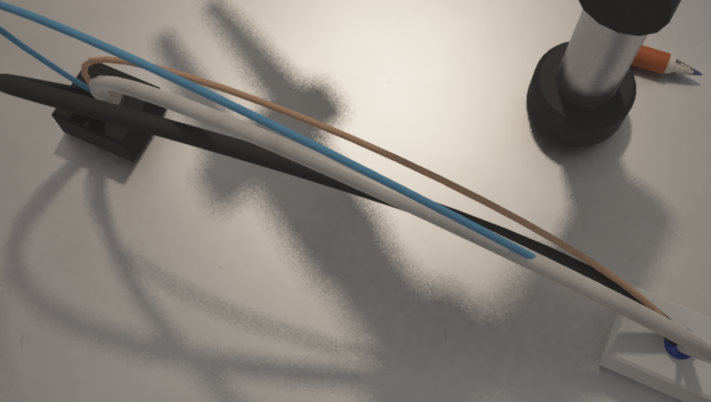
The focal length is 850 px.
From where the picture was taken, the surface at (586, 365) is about 57.0 cm away.
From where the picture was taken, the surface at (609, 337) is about 56.9 cm away.
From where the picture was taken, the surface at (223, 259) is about 60.0 cm away.
